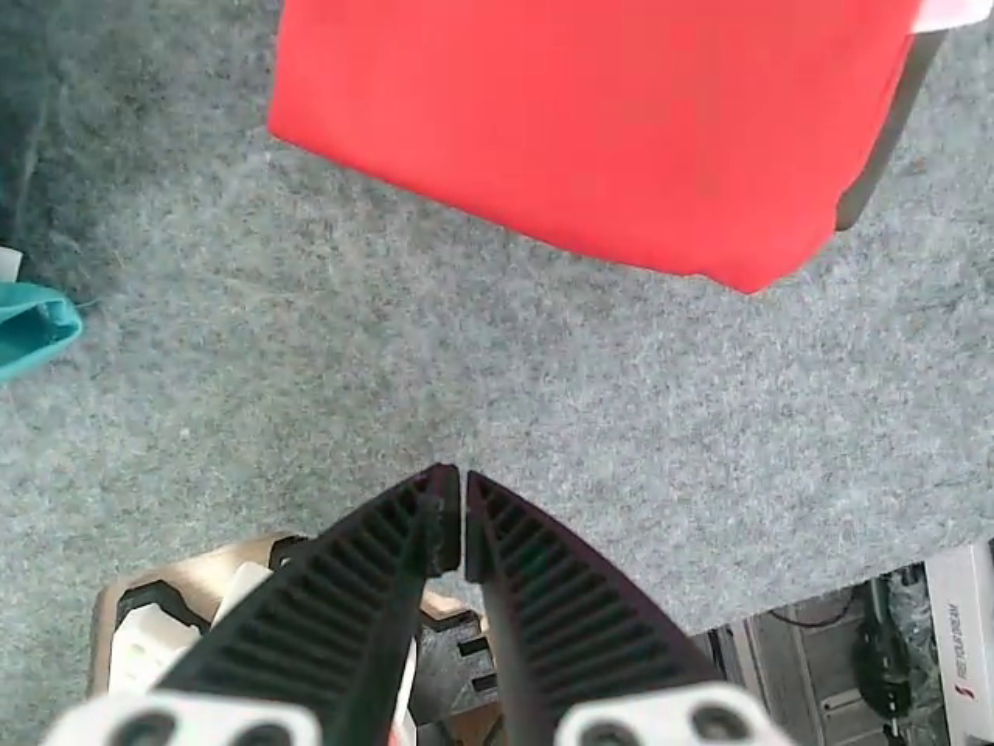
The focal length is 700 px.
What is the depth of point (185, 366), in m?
0.226
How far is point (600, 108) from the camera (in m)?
0.171
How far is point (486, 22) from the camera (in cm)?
16.7
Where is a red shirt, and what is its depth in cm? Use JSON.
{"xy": [590, 108], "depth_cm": 17.1}
